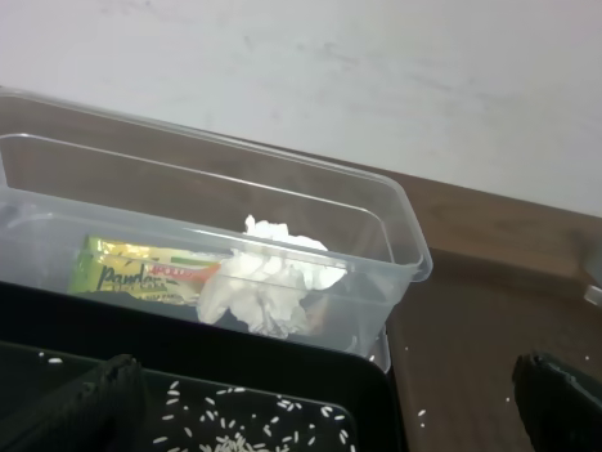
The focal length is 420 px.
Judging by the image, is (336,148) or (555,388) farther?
(336,148)

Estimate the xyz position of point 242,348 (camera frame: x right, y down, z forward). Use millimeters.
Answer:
(-36, 76, 261)

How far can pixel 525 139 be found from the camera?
0.608 meters

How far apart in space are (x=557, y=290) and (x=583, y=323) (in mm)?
51

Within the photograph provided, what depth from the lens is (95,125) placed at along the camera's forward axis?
13.20 inches

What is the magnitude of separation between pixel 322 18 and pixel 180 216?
1.042 ft

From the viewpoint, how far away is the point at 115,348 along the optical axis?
0.864 feet

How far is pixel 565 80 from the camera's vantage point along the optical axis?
562 mm

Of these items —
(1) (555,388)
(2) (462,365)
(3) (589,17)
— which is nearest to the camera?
(1) (555,388)

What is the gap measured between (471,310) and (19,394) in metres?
0.357

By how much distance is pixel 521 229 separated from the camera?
57.2cm

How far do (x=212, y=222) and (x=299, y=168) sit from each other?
0.094 metres

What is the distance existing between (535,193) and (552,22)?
0.849 ft

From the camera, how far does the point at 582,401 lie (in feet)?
0.218

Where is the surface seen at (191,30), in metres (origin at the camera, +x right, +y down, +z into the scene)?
(-0.136, -0.243, 0.526)

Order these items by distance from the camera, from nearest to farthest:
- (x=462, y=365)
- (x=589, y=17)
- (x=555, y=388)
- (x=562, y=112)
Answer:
(x=555, y=388)
(x=462, y=365)
(x=589, y=17)
(x=562, y=112)

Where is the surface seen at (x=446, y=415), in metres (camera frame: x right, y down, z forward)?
(0.104, 0.134, 0.289)

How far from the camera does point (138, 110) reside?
1.894 ft

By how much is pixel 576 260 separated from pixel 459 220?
167mm

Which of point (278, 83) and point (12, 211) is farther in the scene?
point (278, 83)

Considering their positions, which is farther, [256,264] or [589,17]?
[589,17]

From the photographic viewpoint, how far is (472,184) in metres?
0.647

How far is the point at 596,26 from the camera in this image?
526 millimetres
